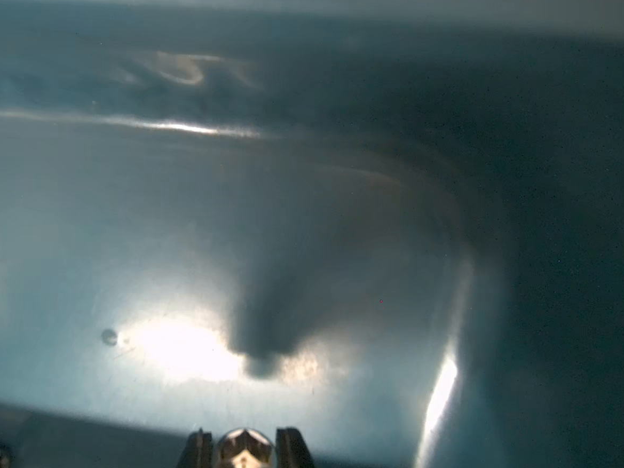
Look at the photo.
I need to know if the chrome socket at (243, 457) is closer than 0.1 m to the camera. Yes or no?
Yes.
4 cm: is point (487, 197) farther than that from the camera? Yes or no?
Yes.
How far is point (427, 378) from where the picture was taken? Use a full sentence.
The estimated depth of point (427, 378) from the camera is 11.5 cm.
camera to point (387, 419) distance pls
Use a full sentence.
Seen from the camera, point (387, 419) lies at a depth of 11.9 cm.
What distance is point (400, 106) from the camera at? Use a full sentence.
The range from the camera to point (400, 106) is 9.2 cm.
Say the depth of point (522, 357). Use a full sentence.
Looking through the camera, point (522, 357) is about 10.1 cm away.
